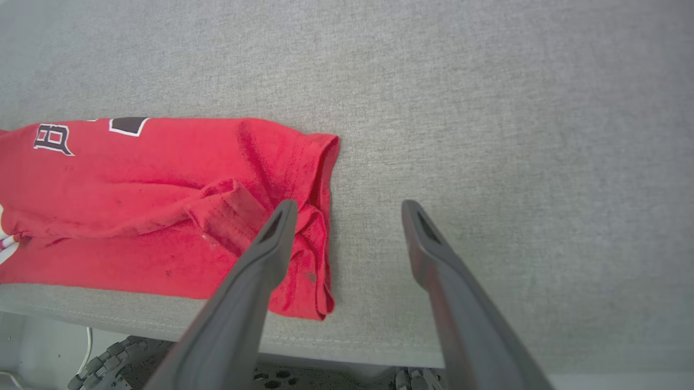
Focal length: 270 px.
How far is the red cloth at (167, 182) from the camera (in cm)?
19.4
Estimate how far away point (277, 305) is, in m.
0.163
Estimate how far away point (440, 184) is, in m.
0.157
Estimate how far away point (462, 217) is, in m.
0.153
